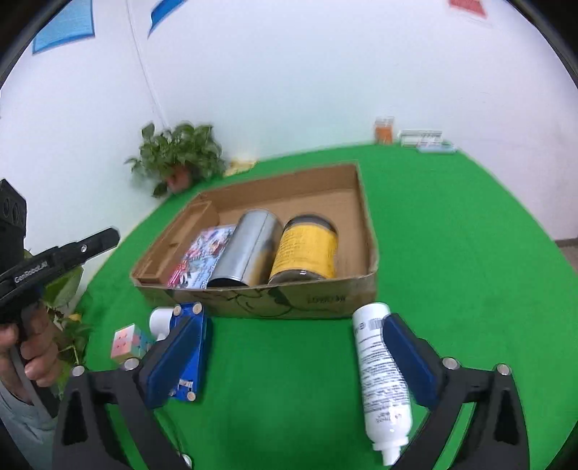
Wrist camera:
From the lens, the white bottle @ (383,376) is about 17.2cm away.
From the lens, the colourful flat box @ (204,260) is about 38.4cm away.
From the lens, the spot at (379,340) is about 20.0cm away.
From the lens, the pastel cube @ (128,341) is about 25.8cm away.
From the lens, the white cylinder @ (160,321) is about 27.6cm away.
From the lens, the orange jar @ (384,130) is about 71.5cm away.
